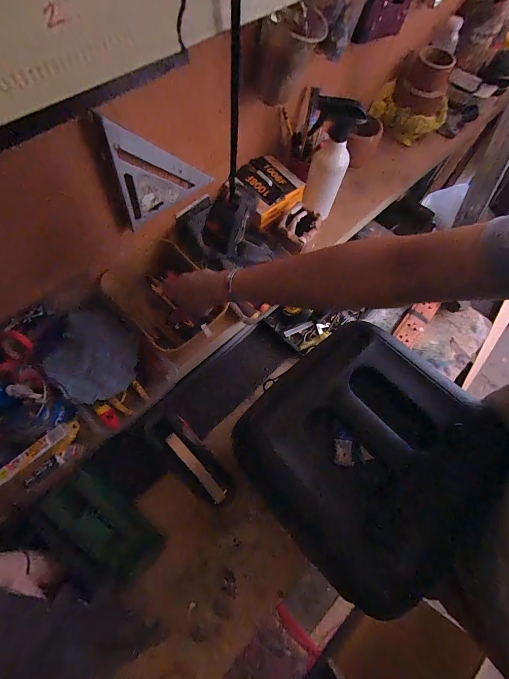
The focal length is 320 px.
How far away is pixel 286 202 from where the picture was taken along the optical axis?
23.85 inches

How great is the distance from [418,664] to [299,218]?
1.12m

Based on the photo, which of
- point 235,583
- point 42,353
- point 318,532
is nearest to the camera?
point 318,532

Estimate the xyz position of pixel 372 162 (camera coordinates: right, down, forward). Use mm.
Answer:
(279, -420, 755)

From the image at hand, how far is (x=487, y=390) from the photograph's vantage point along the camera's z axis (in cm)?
143.0

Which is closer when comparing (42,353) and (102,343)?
(42,353)

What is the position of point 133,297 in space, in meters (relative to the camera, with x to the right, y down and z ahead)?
(-0.219, -0.076, 0.578)

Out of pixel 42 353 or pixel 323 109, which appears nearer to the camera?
pixel 42 353

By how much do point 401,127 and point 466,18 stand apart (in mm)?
263

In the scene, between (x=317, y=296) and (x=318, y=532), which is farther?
(x=317, y=296)

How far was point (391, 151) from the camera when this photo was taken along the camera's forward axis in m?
0.79

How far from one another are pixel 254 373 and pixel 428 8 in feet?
2.78

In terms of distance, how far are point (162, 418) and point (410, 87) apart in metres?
0.92

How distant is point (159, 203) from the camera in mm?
520

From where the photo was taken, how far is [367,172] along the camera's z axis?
0.76m

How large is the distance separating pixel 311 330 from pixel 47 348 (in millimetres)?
507

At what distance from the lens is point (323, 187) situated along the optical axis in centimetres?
61.1

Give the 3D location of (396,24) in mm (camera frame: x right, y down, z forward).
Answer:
(263, -582, 589)

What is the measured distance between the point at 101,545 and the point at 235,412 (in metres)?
0.31

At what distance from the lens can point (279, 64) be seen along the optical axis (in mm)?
436

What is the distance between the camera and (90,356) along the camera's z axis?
0.51 m

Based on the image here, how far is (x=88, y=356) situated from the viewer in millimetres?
511

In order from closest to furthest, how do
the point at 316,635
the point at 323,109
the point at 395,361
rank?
1. the point at 395,361
2. the point at 323,109
3. the point at 316,635
